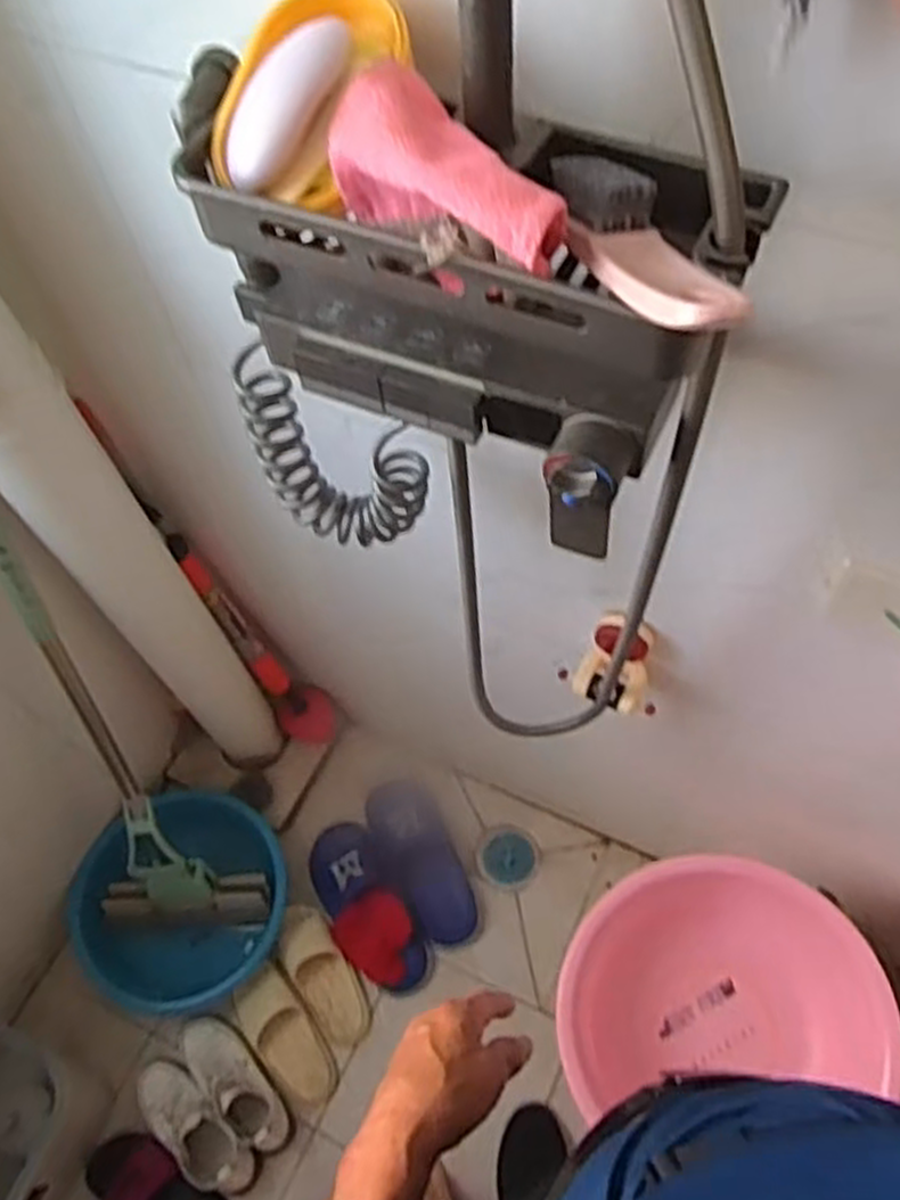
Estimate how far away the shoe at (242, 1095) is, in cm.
134.8
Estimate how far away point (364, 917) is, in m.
1.43
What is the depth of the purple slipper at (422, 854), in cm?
150.7
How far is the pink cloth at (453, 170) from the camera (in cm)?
41.1
